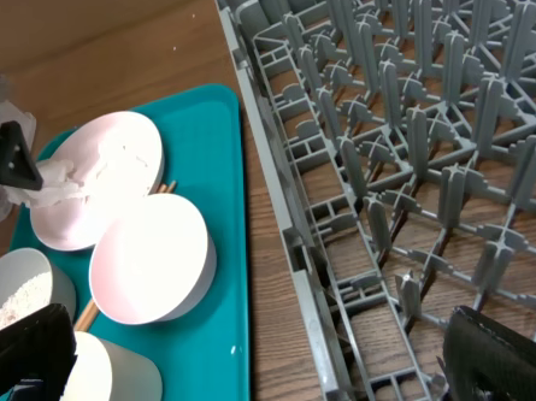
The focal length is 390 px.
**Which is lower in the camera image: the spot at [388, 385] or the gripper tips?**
the spot at [388, 385]

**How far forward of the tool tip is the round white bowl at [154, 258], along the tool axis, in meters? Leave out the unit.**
0.243

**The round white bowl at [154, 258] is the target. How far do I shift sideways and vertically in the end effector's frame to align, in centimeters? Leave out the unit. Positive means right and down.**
[-10.1, 15.4]

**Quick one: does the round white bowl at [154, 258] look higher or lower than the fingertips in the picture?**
higher

